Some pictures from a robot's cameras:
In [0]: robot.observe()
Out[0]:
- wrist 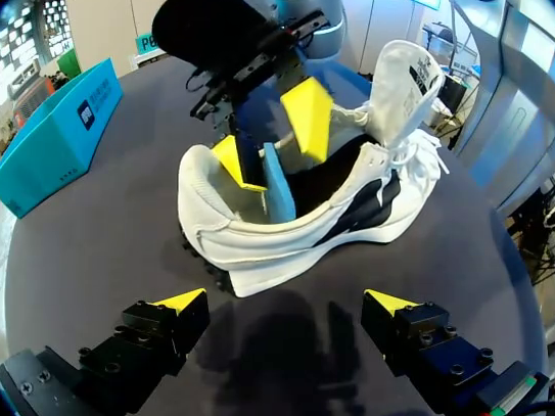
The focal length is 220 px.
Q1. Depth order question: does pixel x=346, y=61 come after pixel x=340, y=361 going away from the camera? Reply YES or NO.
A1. YES.

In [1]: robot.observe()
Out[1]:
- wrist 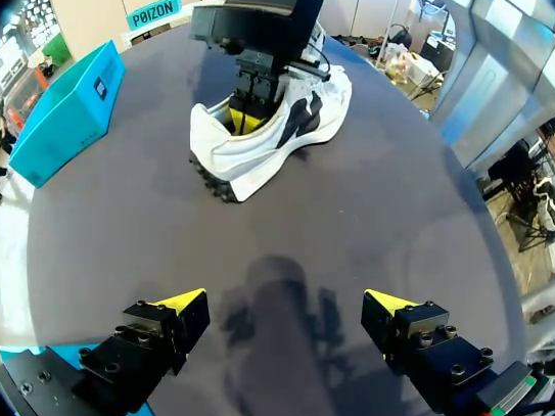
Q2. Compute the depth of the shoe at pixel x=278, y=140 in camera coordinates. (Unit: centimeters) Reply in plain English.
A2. Maybe 24.0 cm.

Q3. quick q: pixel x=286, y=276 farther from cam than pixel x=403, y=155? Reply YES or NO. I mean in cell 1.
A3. NO.

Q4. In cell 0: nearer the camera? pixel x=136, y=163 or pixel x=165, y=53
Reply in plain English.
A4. Should be pixel x=136, y=163.

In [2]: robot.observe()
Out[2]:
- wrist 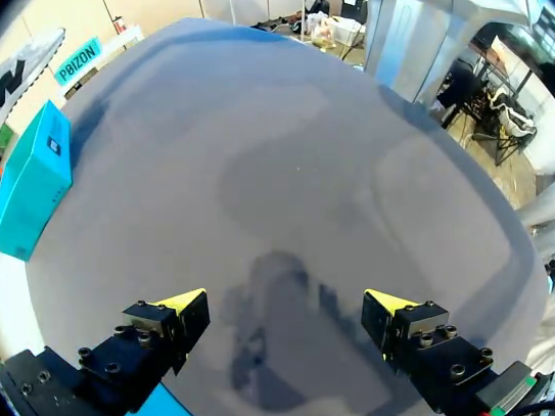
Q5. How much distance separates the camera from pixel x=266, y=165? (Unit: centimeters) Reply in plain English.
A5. 29.6 cm from the camera.

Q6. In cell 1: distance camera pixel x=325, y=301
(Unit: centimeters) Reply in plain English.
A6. Somewhere near 22.1 cm.

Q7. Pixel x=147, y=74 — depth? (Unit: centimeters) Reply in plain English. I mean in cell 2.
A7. It's 43.9 cm away.

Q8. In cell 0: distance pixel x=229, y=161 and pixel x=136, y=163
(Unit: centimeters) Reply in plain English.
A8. Close to 24.8 cm.

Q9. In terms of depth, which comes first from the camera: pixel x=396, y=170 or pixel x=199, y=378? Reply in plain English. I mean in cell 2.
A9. Pixel x=199, y=378 is nearer.

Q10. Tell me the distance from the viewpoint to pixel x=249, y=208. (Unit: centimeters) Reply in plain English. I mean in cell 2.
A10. I'd say 27.3 cm.

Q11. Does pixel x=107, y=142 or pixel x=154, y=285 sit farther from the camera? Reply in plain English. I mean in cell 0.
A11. My answer is pixel x=107, y=142.

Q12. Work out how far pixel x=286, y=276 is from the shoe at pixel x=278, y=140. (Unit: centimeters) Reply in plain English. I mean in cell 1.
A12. Roughly 15.4 cm.

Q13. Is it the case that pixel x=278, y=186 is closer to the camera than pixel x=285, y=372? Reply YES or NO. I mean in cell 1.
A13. NO.

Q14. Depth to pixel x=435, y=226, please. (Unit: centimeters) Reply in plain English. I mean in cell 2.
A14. 24.9 cm, roughly.

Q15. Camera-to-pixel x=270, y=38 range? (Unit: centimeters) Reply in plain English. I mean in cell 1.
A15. I'd estimate 13.0 cm.

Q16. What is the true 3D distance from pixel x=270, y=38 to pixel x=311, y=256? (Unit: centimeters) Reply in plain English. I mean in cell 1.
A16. The distance is about 22.2 cm.

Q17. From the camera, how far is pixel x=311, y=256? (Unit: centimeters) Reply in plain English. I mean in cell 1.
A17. The depth is 24.2 cm.

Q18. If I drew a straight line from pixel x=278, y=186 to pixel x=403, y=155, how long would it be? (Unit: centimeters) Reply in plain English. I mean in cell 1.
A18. Somewhere around 21.1 cm.

